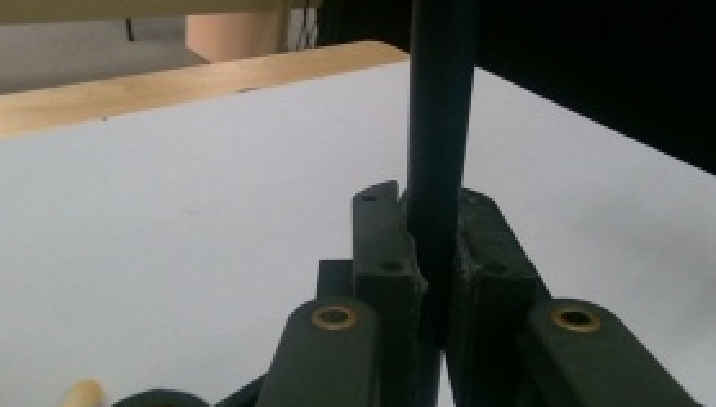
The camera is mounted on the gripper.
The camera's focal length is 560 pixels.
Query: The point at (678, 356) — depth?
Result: ~28.6 centimeters.
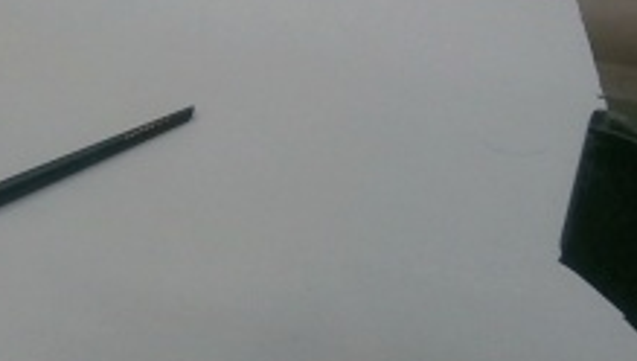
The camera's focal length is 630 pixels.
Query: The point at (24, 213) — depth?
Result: ~22.8 centimeters.
